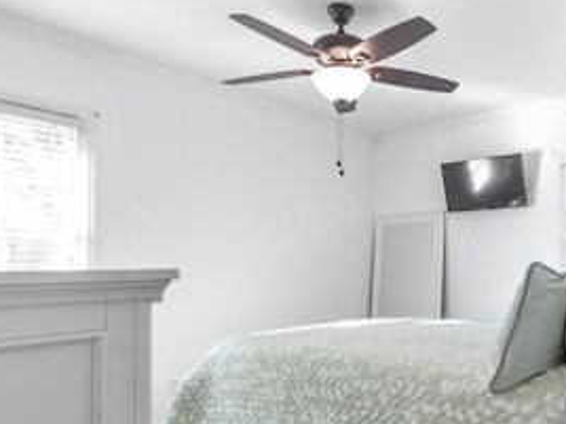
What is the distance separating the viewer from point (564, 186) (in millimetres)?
3772

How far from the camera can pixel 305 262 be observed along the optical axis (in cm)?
464

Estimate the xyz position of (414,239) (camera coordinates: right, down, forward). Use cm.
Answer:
(131, 27, 483)

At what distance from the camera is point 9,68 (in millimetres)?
3339

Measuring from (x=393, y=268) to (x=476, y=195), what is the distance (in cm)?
114

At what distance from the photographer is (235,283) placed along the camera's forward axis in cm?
416

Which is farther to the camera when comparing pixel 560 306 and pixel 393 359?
pixel 393 359

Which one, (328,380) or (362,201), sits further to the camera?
(362,201)

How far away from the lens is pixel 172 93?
3951mm

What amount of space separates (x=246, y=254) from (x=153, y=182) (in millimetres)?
893

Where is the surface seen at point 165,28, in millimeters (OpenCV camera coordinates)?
(-593, -1023, 3299)

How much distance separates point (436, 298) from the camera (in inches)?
177

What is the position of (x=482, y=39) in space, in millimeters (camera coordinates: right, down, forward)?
(1214, -1036, 2985)

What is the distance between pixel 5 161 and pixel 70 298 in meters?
2.59

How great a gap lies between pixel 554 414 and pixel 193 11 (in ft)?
8.71

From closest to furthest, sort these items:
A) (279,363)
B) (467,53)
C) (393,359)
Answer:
1. (393,359)
2. (279,363)
3. (467,53)

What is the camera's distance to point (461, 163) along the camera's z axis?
4.39 meters

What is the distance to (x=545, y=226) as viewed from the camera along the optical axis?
388cm

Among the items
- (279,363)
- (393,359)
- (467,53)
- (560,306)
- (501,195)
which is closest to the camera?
(560,306)

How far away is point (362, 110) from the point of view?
4531mm

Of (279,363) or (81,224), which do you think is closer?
(279,363)

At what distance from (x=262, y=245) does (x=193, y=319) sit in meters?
0.84

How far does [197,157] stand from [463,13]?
7.01 ft
